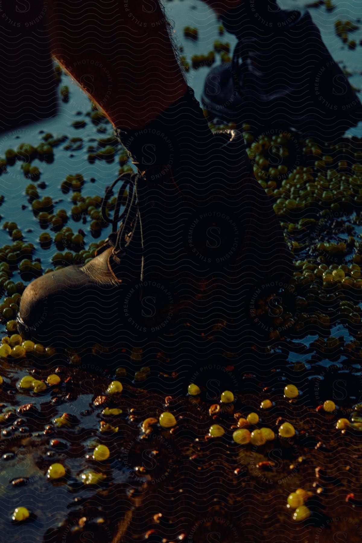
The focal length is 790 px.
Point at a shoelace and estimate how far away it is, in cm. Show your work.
Location: (125, 215)
Opposite edges: (118, 254), (126, 171)
Apparent span = sqrt((126 - 118)**2 + (254 - 171)**2) = 83 px
Real span ~ 9.0 cm
Depth = focal length * real span / apparent span = 790 * 9.0 / 83 = 85.7 cm
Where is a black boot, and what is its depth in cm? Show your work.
Location: (167, 245)
Opposite edges: (76, 344), (246, 156)
Apparent span = sqrt((246 - 76)**2 + (344 - 156)**2) = 253 px
Real span ~ 27.0 cm
Depth = focal length * real span / apparent span = 790 * 27.0 / 253 = 84.3 cm
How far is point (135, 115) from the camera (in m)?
0.787
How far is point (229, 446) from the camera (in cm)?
75.2
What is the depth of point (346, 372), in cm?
80.1
